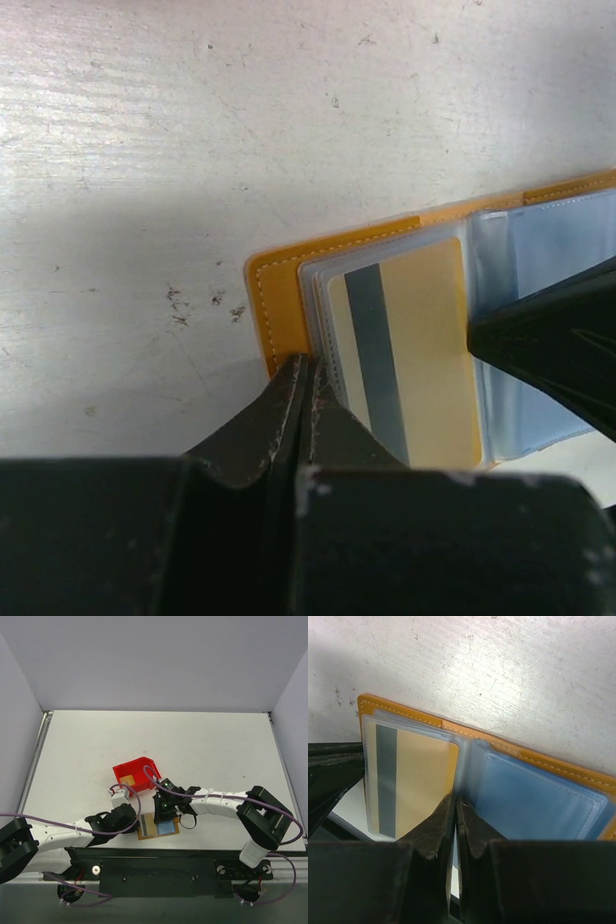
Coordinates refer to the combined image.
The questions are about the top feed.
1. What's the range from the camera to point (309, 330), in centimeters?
15.1
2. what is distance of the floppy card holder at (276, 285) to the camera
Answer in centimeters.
14.6
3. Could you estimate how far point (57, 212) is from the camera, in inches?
4.8
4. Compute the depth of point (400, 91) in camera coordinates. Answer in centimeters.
15.1
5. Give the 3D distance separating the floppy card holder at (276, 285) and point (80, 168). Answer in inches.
2.3
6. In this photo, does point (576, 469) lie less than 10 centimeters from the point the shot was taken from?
No
